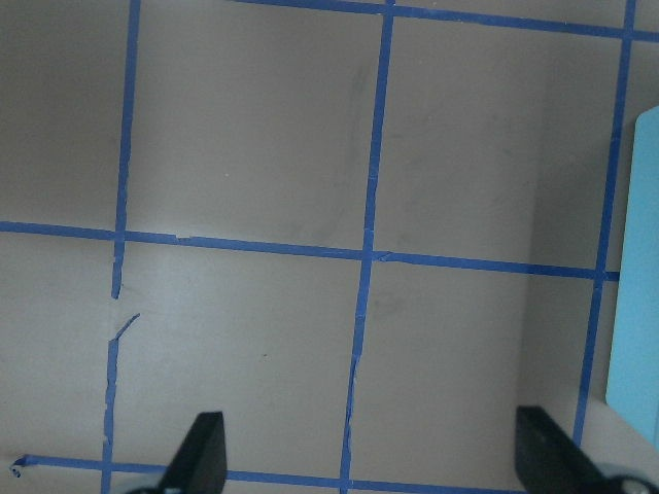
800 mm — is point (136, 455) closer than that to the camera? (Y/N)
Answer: Y.
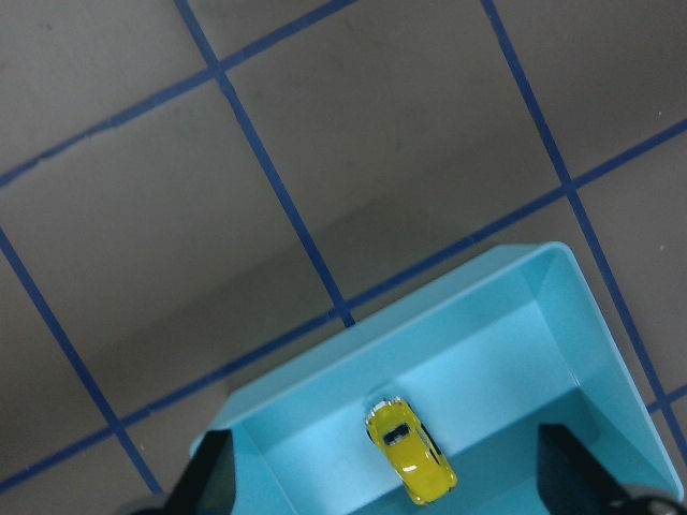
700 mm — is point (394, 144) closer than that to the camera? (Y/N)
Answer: Y.
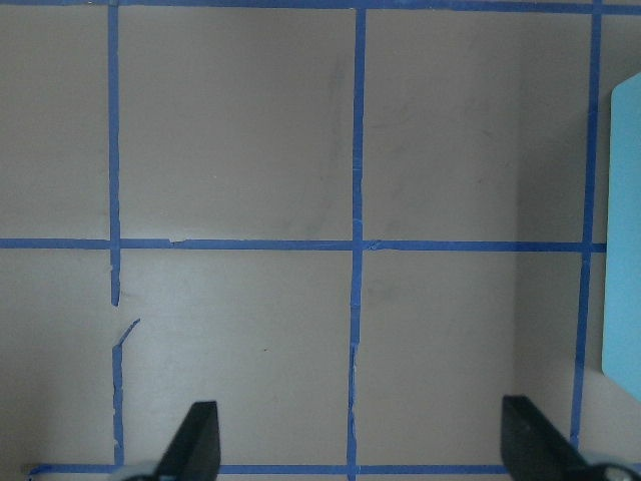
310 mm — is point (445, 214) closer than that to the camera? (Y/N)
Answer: N.
